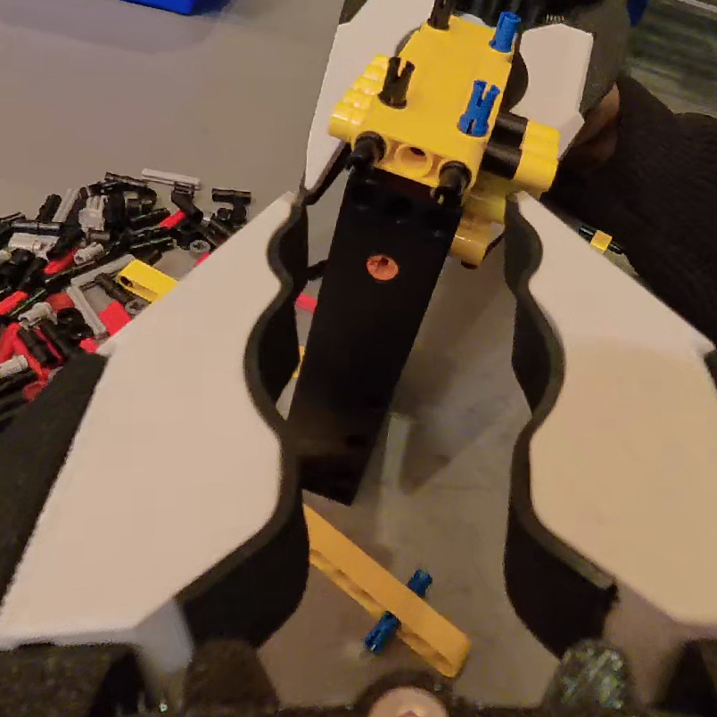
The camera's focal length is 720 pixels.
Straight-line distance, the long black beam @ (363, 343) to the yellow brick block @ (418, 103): six centimetres.
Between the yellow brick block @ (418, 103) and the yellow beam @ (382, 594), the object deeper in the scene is the yellow beam.
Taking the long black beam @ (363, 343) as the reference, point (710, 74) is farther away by two hundred seventy centimetres.
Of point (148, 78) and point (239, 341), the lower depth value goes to point (239, 341).
